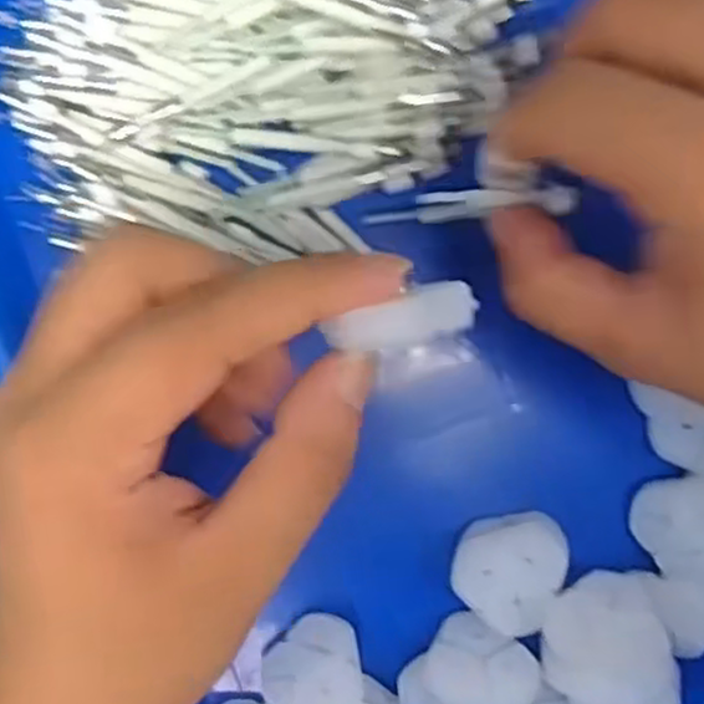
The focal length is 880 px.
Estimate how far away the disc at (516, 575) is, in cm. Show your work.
Opposite edges: (514, 514), (514, 639)
True size ≈ 4.2 cm
Apparent size = 639 - 514 = 125 px
Depth = focal length * true size / apparent size = 880 * 4.2 / 125 = 29.6 cm
